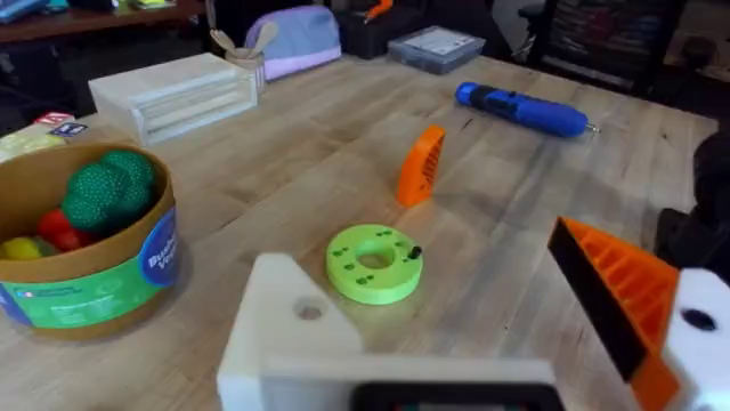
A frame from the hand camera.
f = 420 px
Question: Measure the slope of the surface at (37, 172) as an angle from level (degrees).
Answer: 77 deg

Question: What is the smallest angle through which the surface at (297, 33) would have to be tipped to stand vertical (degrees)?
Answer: 19 deg

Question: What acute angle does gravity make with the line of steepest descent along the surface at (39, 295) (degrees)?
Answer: 2 deg

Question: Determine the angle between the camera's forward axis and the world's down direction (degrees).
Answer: 52 deg

